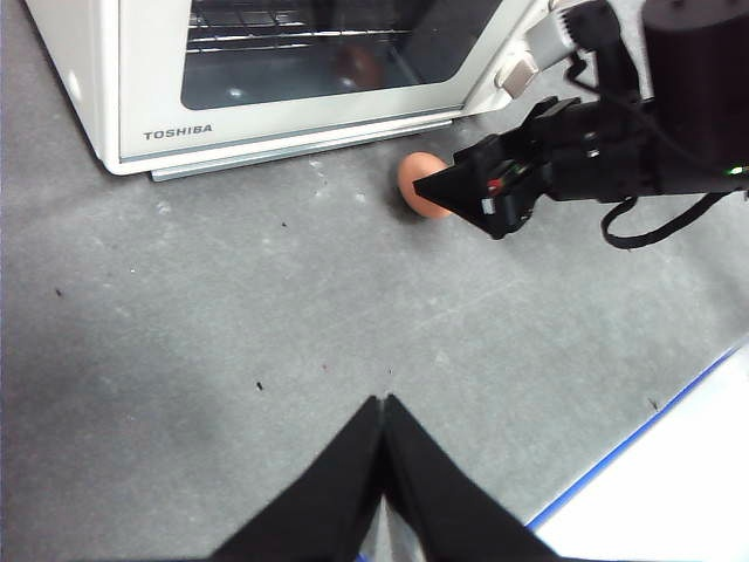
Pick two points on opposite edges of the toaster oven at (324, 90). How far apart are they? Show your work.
Real size ≈ 34.1 cm
Opposite edges: (67, 90), (512, 90)
Size in pixels = 512 - 67 = 445 px
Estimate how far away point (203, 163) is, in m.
0.357
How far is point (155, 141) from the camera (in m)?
0.316
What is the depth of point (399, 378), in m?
0.359
